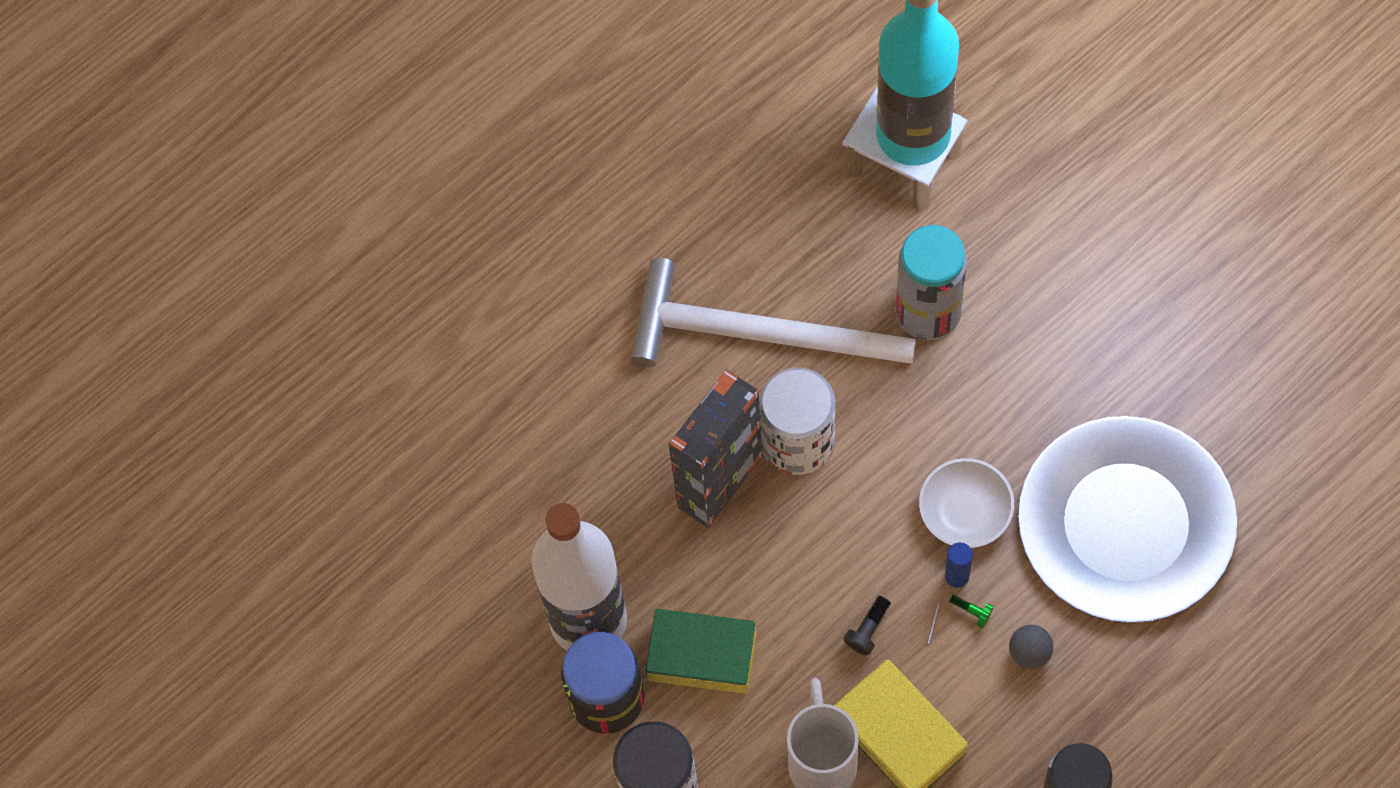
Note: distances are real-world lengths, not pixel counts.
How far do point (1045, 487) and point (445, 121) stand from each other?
738mm

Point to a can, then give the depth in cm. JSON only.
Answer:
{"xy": [797, 420], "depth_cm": 280.6}

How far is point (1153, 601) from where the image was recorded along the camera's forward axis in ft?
9.277

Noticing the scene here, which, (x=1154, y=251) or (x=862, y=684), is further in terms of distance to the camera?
(x=1154, y=251)

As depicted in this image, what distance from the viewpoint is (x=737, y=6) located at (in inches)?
121.96

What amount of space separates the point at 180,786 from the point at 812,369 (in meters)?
0.745

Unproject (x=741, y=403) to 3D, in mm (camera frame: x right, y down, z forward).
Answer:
(39, 9, 2736)

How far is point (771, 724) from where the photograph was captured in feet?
9.223

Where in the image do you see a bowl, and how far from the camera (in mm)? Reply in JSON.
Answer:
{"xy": [966, 502], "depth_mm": 2881}

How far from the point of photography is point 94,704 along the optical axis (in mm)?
2846

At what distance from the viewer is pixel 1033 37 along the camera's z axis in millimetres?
3070

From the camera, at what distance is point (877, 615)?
282.6cm

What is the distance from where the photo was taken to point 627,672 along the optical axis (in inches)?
107.10

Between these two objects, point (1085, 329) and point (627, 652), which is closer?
point (627, 652)

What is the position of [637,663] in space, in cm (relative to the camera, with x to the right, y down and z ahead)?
(-5.9, 25.3, 274.3)

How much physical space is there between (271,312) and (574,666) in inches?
21.12

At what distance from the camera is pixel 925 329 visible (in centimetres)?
291.8

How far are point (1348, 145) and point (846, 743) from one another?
32.35 inches
